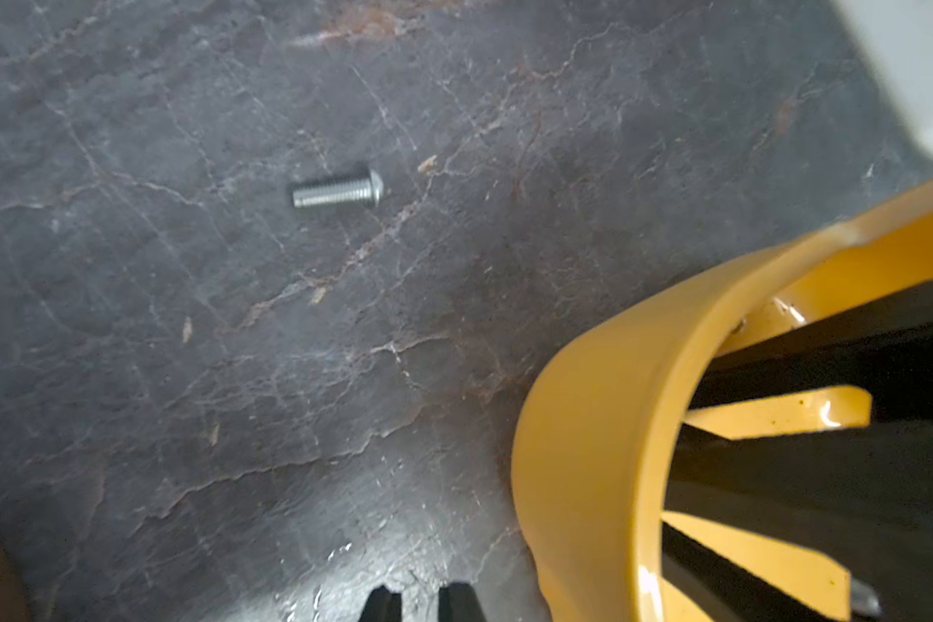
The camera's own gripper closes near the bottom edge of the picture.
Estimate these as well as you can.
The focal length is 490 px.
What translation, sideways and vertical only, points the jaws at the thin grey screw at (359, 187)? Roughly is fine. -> left: 1 cm, then up: 6 cm
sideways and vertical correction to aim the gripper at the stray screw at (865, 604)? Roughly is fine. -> right: 8 cm, then up: 1 cm
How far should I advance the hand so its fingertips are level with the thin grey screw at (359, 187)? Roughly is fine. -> 8 cm
